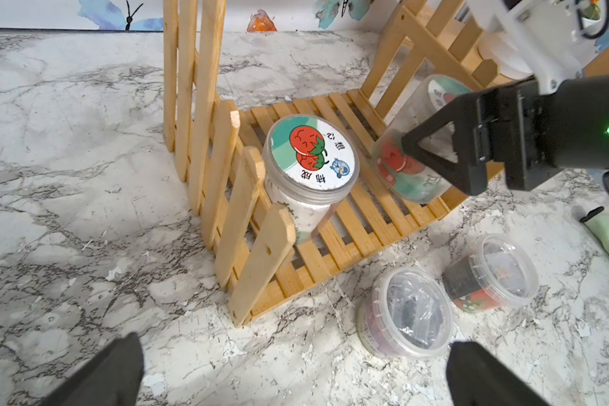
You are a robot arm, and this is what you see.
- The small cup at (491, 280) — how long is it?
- About 8.5 centimetres.
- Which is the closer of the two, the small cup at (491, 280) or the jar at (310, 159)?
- It's the jar.
